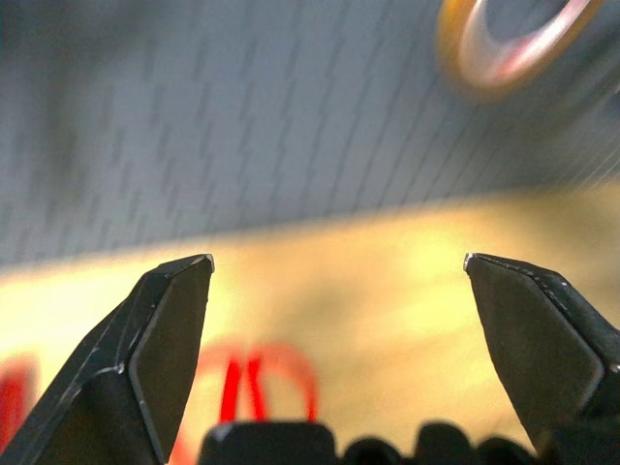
Is it the point at (59, 147) or the point at (108, 414) that's closer to the camera?
Answer: The point at (108, 414), I think.
The point at (346, 147) vs the point at (58, 189): how much deeper into the scene is the first? [millimeters]
Answer: Depth difference is 48 mm.
What's the distance to the point at (144, 138) from the camera position? [millimeters]
Answer: Depth: 222 mm.
